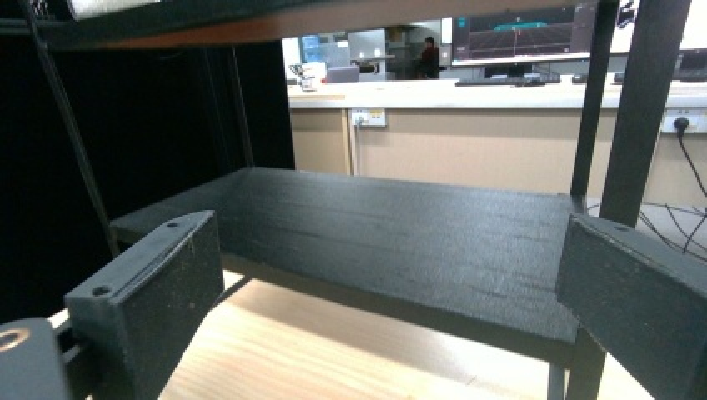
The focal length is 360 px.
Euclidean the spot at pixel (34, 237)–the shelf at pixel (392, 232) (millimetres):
1122
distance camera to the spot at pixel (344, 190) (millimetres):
324
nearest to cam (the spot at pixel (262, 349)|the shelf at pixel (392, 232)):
shelf at pixel (392, 232)
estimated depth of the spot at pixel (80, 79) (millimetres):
1026
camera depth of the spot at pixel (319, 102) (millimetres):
1735
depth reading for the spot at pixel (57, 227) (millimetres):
986
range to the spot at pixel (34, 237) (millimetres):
948
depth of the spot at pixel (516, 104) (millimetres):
1309
